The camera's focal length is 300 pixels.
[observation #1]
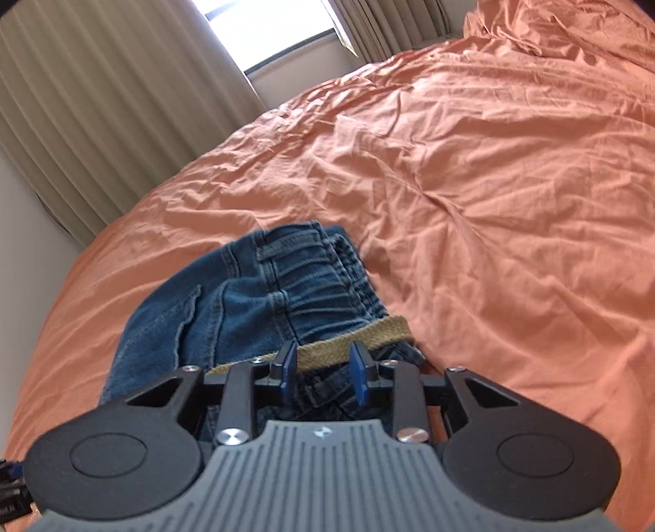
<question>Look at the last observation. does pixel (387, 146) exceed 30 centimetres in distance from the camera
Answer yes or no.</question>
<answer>yes</answer>
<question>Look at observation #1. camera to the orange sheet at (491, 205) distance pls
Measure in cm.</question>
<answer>24.6 centimetres</answer>
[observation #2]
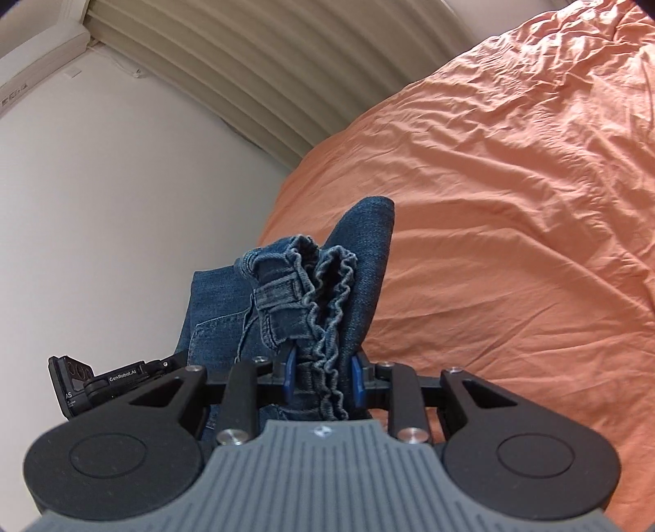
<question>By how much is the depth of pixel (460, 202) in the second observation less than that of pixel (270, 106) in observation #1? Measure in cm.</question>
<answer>101.8 centimetres</answer>
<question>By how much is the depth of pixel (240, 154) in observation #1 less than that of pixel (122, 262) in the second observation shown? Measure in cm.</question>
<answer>43.5 centimetres</answer>
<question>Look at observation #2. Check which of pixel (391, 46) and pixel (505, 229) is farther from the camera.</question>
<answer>pixel (391, 46)</answer>
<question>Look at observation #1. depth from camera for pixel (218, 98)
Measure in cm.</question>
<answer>129.3 centimetres</answer>
